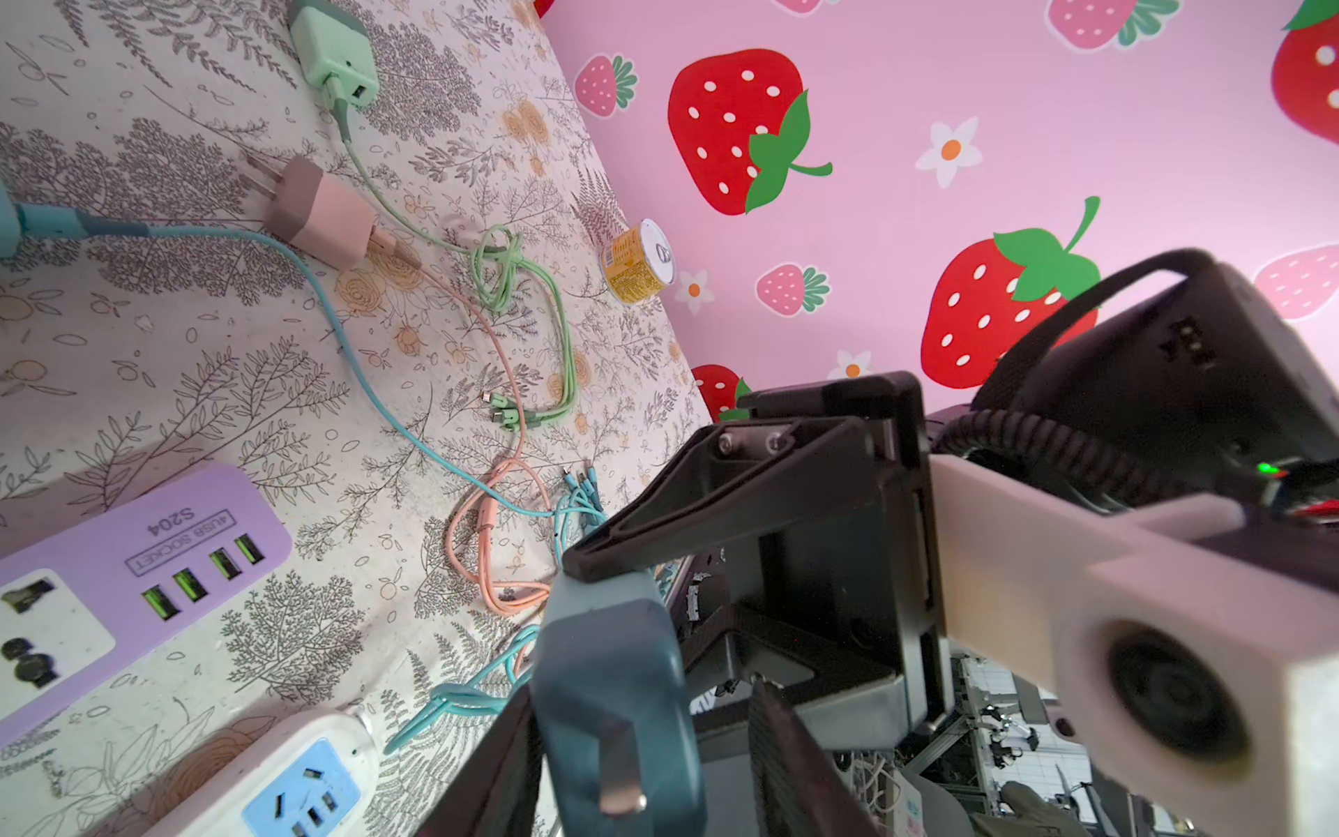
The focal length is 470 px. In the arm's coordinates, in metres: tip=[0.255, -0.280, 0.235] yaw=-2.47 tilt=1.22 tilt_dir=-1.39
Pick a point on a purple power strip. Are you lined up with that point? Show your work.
Purple power strip: pixel (131, 572)
Going straight down, the gripper lands at: (252, 720)
Offset right in the image ≈ -0.064 m
Offset up in the image ≈ 0.045 m
Image right, in the arm's axes = (cos(yaw), sin(yaw)) = (cos(-2.47), sin(-2.47)) = (-0.783, -0.622)
Image up, in the arm's axes = (-sin(yaw), cos(yaw)) = (0.622, -0.783)
Move = offset right · image right + offset up · image up = -0.064 · (-0.783, -0.622) + 0.045 · (0.622, -0.783) = (0.078, 0.005) m
Target = tip + move = (0.255, -0.280) + (0.078, 0.005) = (0.333, -0.275) m
Length of the move = √(0.078² + 0.005²) = 0.078 m
Lined up (within 0.02 m)? 0.078 ≥ 0.02, so no
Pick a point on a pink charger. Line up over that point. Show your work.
Pink charger: pixel (319, 213)
Going straight down, the gripper lands at: (252, 720)
Offset right in the image ≈ -0.060 m, after correcting for the viewing angle (in raw pixels, the point is right of the landing spot)
Offset up in the image ≈ 0.237 m
Image right, in the arm's axes = (cos(yaw), sin(yaw)) = (cos(-2.47), sin(-2.47)) = (-0.783, -0.622)
Image up, in the arm's axes = (-sin(yaw), cos(yaw)) = (0.622, -0.783)
Move = offset right · image right + offset up · image up = -0.060 · (-0.783, -0.622) + 0.237 · (0.622, -0.783) = (0.194, -0.148) m
Target = tip + move = (0.255, -0.280) + (0.194, -0.148) = (0.449, -0.428) m
Length of the move = √(0.194² + (-0.148)²) = 0.244 m
Lined up to begin with (within 0.02 m)? 0.244 ≥ 0.02, so no
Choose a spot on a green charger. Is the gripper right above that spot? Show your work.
Green charger: pixel (333, 51)
Going straight down, the gripper lands at: (252, 720)
Offset right in the image ≈ -0.089 m, after correcting for the viewing angle (in raw pixels, the point is right of the landing spot)
Offset up in the image ≈ 0.352 m
Image right, in the arm's axes = (cos(yaw), sin(yaw)) = (cos(-2.47), sin(-2.47)) = (-0.783, -0.622)
Image up, in the arm's axes = (-sin(yaw), cos(yaw)) = (0.622, -0.783)
Move = offset right · image right + offset up · image up = -0.089 · (-0.783, -0.622) + 0.352 · (0.622, -0.783) = (0.289, -0.220) m
Target = tip + move = (0.255, -0.280) + (0.289, -0.220) = (0.544, -0.500) m
Length of the move = √(0.289² + (-0.220)²) = 0.363 m
Lined up (within 0.02 m)? 0.363 ≥ 0.02, so no
